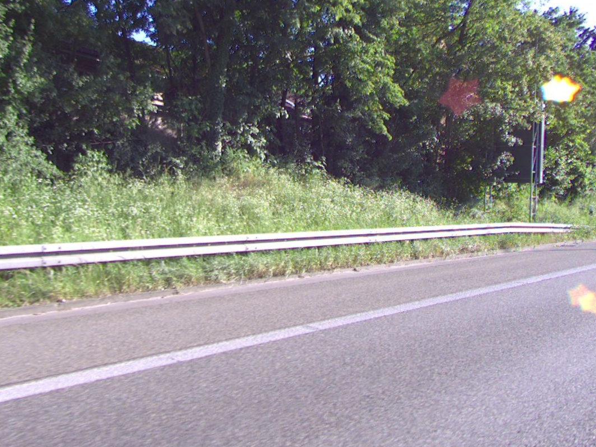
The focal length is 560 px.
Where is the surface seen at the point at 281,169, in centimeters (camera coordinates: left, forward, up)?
(59, 1868, 173)

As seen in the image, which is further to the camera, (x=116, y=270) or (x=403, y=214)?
(x=403, y=214)

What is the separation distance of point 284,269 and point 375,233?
3510mm

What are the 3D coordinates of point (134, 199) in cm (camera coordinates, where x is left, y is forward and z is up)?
(356, 1180, 51)

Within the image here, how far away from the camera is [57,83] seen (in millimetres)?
12639

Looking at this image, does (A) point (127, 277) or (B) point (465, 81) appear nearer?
(A) point (127, 277)

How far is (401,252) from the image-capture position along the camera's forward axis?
557 inches

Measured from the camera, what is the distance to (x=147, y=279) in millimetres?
8654

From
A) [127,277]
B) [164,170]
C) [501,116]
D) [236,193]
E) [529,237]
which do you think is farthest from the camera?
[501,116]

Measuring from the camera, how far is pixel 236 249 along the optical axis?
10.3 m

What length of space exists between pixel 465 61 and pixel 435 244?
1218cm

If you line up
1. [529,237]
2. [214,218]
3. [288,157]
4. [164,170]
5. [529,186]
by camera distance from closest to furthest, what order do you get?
[214,218] → [164,170] → [288,157] → [529,237] → [529,186]

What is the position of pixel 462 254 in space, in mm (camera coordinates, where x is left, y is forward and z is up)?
(-4400, 16269, -789)

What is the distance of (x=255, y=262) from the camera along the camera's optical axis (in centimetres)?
1032

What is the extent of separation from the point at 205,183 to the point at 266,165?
10.2 feet

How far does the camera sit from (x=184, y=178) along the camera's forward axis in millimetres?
14559

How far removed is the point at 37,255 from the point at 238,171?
937cm

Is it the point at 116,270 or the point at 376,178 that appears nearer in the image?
the point at 116,270

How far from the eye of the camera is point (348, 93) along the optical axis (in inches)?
783

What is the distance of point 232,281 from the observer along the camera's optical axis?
9.84 metres

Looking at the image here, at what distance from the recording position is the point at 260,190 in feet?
50.6

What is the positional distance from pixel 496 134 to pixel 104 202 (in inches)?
707

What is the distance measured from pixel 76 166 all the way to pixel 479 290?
935 cm
